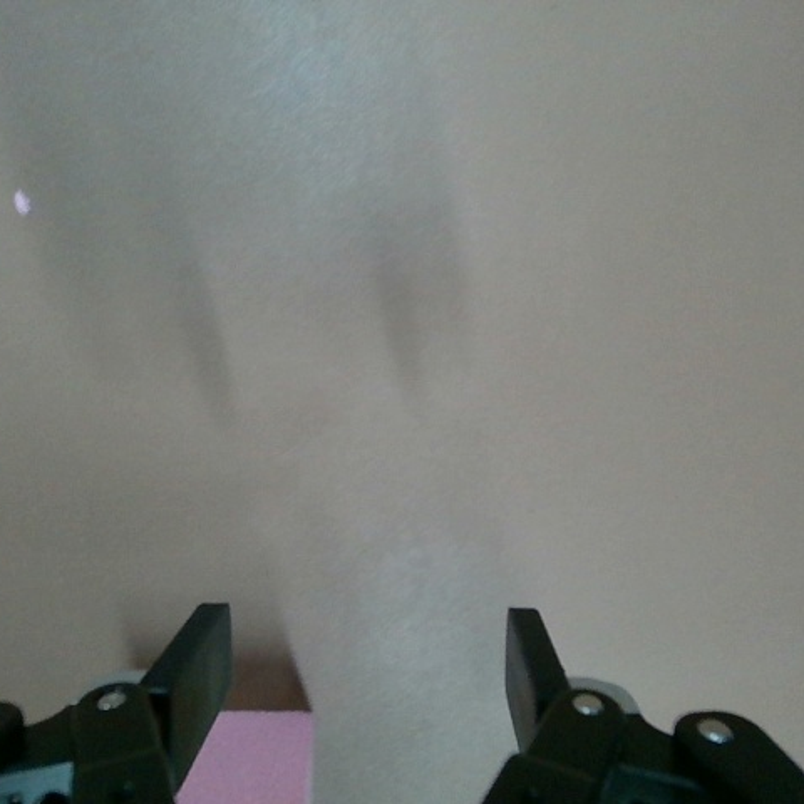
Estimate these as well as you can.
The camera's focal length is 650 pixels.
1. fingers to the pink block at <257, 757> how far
Roughly 11.0cm.
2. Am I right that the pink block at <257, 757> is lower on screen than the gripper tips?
Yes.
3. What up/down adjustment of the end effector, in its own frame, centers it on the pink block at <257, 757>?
Down 7.3cm.
